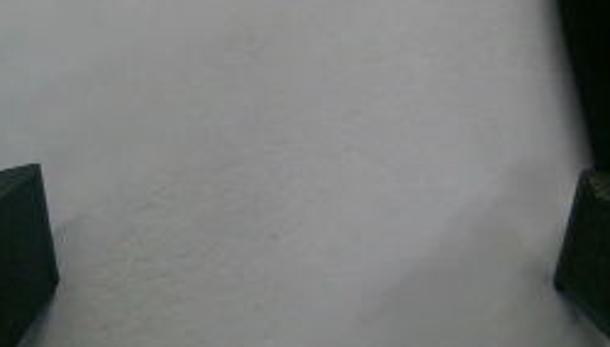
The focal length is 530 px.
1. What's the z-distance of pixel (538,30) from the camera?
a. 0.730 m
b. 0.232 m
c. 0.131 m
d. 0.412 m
c.
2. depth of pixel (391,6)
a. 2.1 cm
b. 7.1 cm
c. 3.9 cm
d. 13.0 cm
d.
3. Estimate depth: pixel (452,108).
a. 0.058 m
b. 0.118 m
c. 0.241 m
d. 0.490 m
b.
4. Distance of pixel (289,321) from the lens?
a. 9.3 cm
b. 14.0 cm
a.
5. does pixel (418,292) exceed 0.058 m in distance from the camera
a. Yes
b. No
a.
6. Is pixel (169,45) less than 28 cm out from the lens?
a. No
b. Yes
b.
